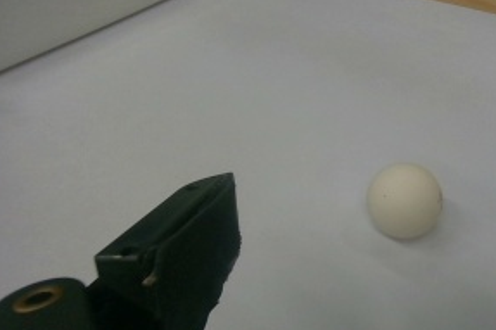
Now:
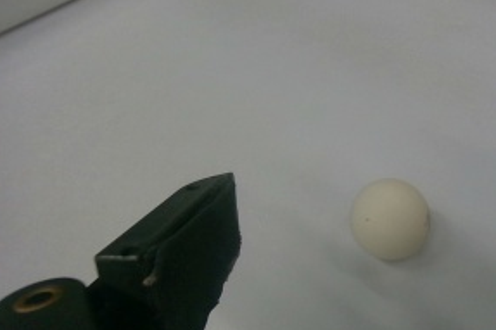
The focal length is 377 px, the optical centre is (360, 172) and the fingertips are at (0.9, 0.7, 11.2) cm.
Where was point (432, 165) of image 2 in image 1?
[441, 160]
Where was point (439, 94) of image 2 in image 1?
[444, 100]
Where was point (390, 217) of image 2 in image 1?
[406, 193]
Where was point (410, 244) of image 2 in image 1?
[425, 220]
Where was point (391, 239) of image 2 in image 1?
[407, 214]
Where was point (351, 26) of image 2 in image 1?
[358, 45]
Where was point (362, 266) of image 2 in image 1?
[374, 247]
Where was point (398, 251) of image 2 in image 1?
[414, 227]
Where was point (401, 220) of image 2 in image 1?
[417, 196]
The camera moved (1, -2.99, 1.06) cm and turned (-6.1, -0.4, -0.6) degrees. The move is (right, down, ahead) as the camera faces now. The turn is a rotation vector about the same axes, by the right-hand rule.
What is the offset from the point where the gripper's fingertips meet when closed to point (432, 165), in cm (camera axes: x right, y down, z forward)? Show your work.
Same point in image 1: (441, 160)
Lens distortion: small
Corrected for the turn = (441, 160) rotated by (6.1, 0.4, 0.6) degrees = (445, 120)
Parallax in y = 120 - 165 = -45 px
Pixels from centre = 120 - 172 = -52 px
Depth = (focal length · move down - pixels from centre · move ahead) / parallax = (377 · (-2.99) - (-52) · 1.06) / (-45) = (-1127.23 - (-55.12)) / (-45) = -1072.11 / (-45) = 23.8 cm
Right of the camera = (x - centre x) · depth / focal length = (432 - 360) · 23.8 / 377 = 4.5 cm
Down from the camera = (y - centre y) · depth / focal length = (165 - 172) · 23.8 / 377 = -0.4 cm
Offset = (right, down, depth) - fingertips = (4.5, -0.4, 23.8) - (0.9, 0.7, 11.2) = (3.6, -1.1, 12.6) cm
Between the fingers? no
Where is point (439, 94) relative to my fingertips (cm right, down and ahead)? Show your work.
Same point in image 1: (444, 100)
Lens distortion: small
Corrected for the turn = (444, 100) rotated by (6.1, 0.4, 0.6) degrees = (450, 58)
Parallax in y = 58 - 94 = -36 px
Pixels from centre = 58 - 172 = -114 px
Depth = (focal length · move down - pixels from centre · move ahead) / parallax = (377 · (-2.99) - (-114) · 1.06) / (-36) = (-1127.23 - (-120.84)) / (-36) = -1006.39 / (-36) = 28.0 cm
Right of the camera = (x - centre x) · depth / focal length = (439 - 360) · 28.0 / 377 = 5.9 cm
Down from the camera = (y - centre y) · depth / focal length = (94 - 172) · 28.0 / 377 = -5.8 cm
Offset = (right, down, depth) - fingertips = (5.9, -5.8, 28.0) - (0.9, 0.7, 11.2) = (5.0, -6.5, 16.8) cm
Between the fingers? no
